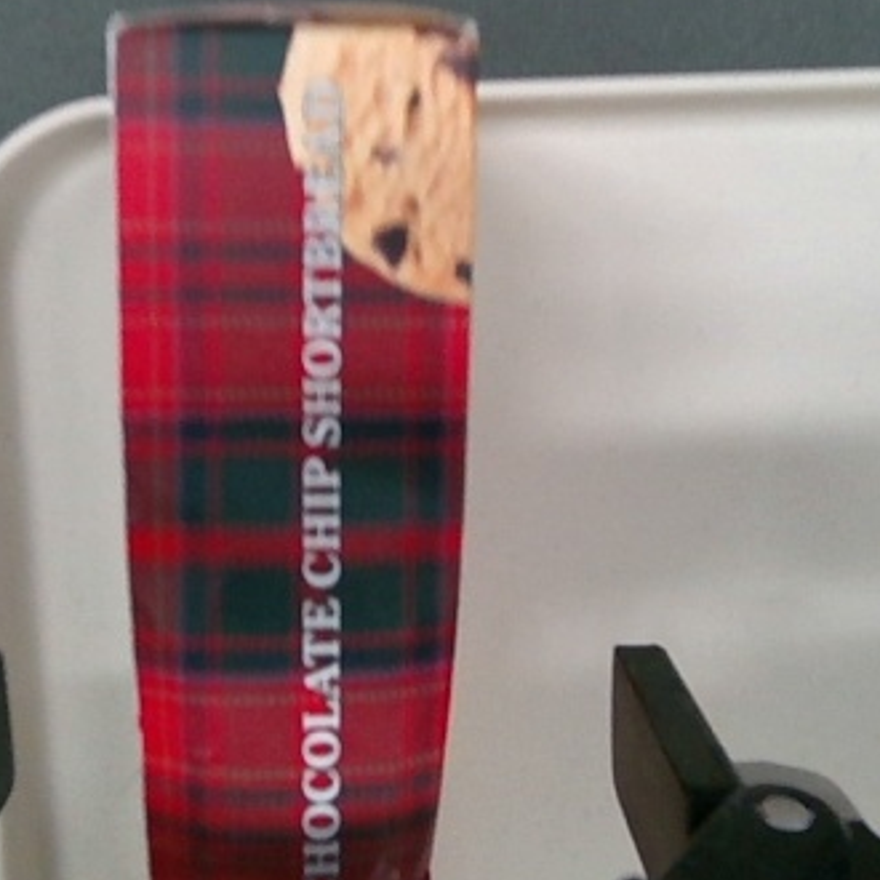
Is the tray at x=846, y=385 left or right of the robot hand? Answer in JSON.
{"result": "right"}

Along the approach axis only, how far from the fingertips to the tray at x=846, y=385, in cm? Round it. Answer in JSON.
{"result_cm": 5}

